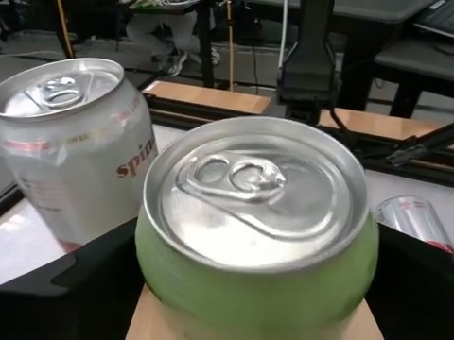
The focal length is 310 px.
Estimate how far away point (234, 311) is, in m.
0.067
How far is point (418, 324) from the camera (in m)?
0.070
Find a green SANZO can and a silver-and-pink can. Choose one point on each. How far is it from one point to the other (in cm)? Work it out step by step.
Green SANZO can: pixel (257, 234), depth ≈ 6.9 cm
Silver-and-pink can: pixel (75, 132), depth ≈ 11.2 cm
Gap across the image ≈ 6.8 cm
Depth gap = 11.2 - 6.9 = 4.3 cm
Straight-line distance = √(gap across the image² + depth gap²) = √(6.8² + 4.3²) = 8.0 cm
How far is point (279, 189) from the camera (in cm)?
7.7
